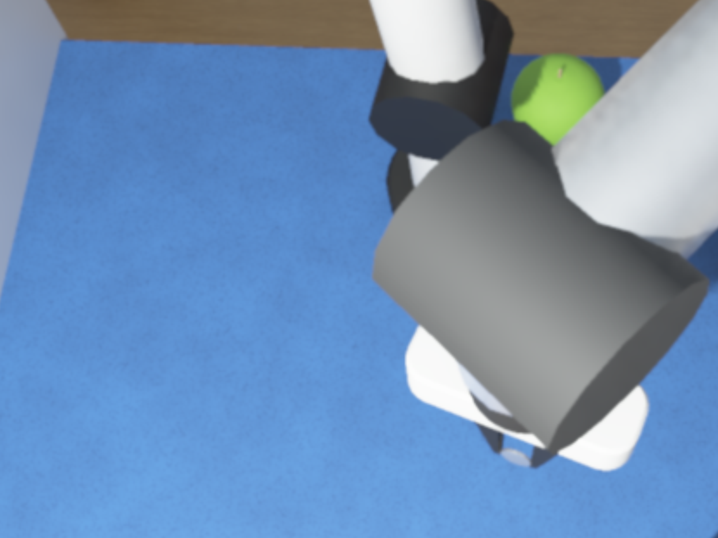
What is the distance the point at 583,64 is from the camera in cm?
101.1

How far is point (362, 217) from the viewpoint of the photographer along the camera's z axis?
1054 millimetres

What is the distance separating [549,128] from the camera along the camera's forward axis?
1.006m

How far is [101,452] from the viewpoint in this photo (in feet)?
3.265

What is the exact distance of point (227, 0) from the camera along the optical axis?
82.67 inches

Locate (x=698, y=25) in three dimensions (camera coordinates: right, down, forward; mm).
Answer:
(153, -110, 521)

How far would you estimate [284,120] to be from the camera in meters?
1.104

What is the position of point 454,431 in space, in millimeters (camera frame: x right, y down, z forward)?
(78, 133, 964)

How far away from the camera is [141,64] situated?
1148 millimetres

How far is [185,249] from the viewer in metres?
1.062

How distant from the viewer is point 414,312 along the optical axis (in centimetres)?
53.8
